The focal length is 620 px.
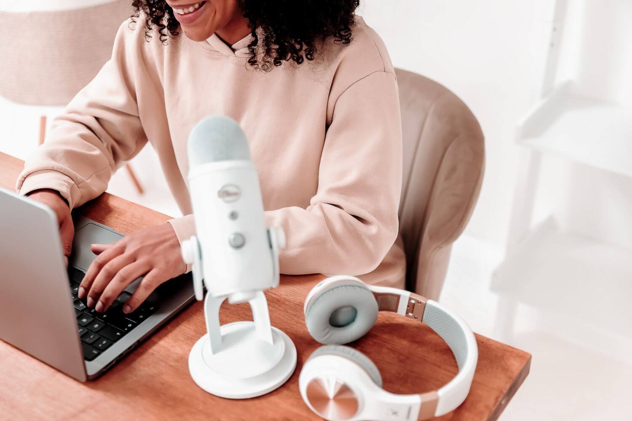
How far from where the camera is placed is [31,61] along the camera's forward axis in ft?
7.11

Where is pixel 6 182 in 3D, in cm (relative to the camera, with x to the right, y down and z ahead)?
(-55, -5, 111)

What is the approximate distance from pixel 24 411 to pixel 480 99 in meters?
1.69

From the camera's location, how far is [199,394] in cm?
69

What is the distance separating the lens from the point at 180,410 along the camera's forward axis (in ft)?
2.21

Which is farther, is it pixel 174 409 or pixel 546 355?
pixel 546 355

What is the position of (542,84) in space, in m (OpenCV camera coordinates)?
(0.59, -0.33, 1.62)

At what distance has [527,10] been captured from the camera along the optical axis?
1818mm

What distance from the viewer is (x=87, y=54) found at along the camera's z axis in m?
2.18

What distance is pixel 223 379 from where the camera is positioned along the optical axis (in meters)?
0.69

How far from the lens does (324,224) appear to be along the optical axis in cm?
92

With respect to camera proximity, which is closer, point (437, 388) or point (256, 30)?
point (437, 388)

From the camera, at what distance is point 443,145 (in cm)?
124

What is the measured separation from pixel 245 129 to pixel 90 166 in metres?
0.29

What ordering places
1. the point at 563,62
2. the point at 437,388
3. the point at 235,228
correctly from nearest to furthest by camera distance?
the point at 235,228 → the point at 437,388 → the point at 563,62

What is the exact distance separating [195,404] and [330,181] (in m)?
0.44

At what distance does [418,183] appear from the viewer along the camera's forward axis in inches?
50.7

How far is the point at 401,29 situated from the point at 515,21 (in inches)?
14.8

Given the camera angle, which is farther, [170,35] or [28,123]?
[28,123]

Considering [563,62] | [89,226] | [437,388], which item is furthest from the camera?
[563,62]

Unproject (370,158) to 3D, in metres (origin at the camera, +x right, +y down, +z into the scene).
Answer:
(0.09, -0.08, 0.98)

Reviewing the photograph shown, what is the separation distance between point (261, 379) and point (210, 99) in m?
0.62

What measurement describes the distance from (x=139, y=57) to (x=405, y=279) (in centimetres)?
71
